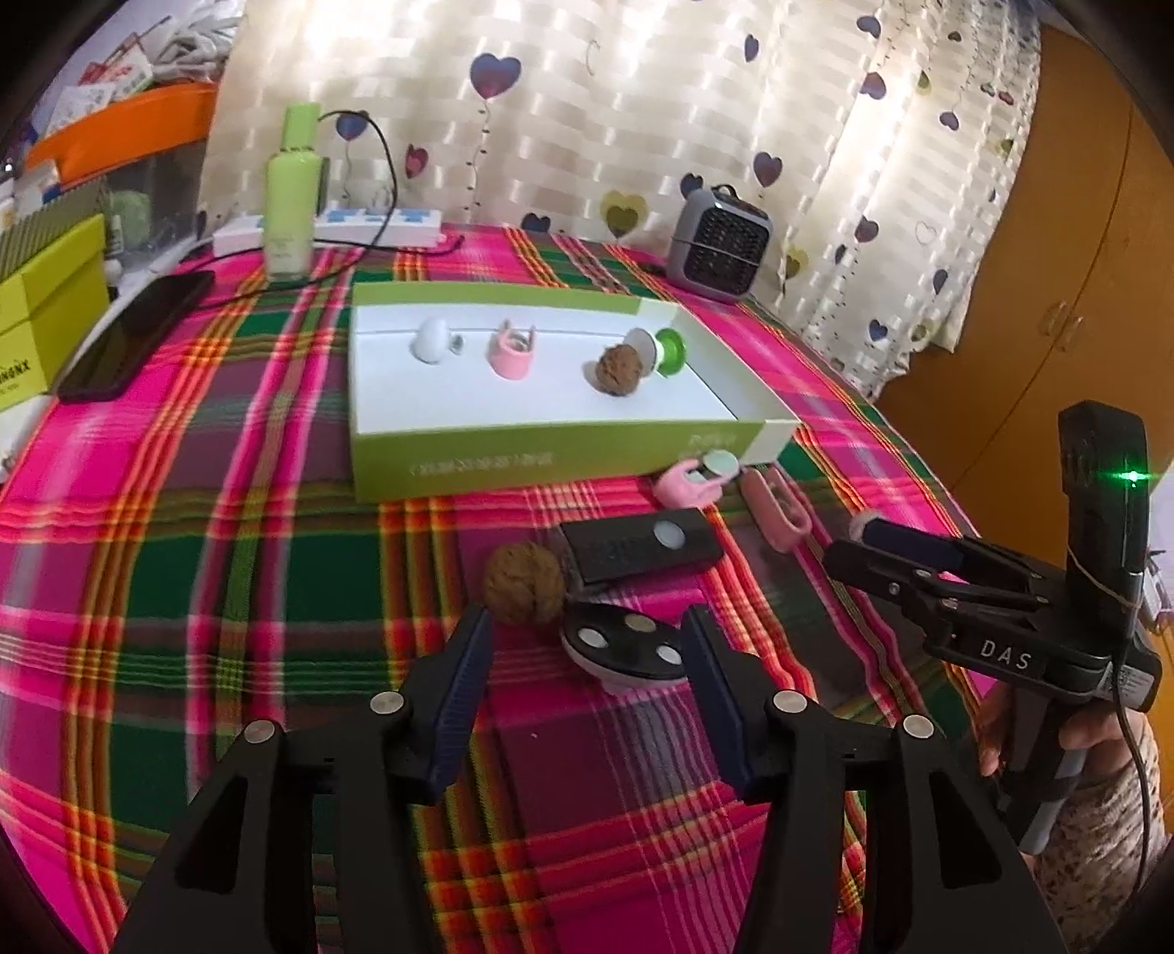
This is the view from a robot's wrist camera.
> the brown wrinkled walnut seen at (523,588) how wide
About 27 mm
